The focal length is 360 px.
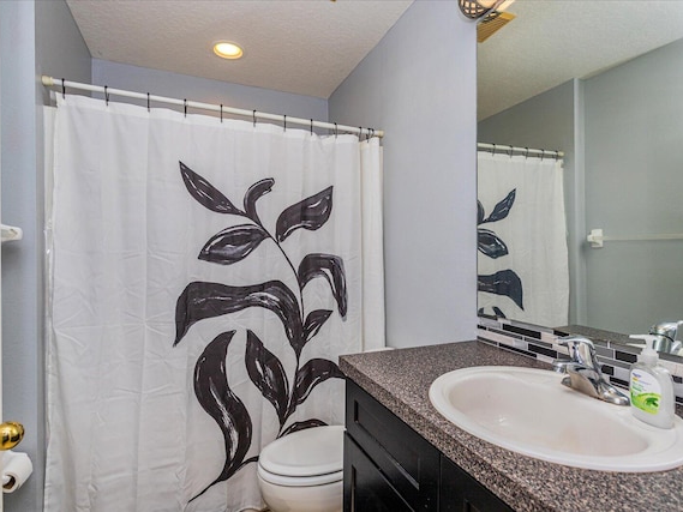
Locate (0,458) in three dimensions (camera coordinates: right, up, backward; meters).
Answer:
(-0.64, -0.38, -0.67)

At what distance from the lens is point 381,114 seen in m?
1.97

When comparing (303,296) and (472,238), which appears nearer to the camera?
(472,238)

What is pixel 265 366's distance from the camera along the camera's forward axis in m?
1.75

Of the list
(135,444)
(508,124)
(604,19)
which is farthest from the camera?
(135,444)

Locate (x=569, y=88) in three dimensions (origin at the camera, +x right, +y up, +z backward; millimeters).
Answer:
(692, 510, -1091)

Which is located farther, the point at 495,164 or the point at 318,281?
the point at 318,281

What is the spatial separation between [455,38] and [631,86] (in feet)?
2.39

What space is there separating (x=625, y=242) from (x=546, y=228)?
9.1 inches

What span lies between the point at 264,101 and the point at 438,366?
2276 millimetres

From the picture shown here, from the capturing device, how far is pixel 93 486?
57.7 inches

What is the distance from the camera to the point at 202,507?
164 centimetres

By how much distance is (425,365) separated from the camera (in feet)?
3.54

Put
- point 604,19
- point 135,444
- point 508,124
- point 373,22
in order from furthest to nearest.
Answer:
1. point 373,22
2. point 135,444
3. point 508,124
4. point 604,19

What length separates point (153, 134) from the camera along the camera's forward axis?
155cm

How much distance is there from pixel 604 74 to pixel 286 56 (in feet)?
5.66

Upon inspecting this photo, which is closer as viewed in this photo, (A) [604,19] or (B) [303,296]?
(A) [604,19]

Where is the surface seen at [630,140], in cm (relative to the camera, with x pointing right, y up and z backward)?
(76, 30, -94)

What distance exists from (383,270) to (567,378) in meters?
1.09

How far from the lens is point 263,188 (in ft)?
5.67

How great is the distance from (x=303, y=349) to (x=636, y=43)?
1.66 meters

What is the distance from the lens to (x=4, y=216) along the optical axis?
4.12 feet

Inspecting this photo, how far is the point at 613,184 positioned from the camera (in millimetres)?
983
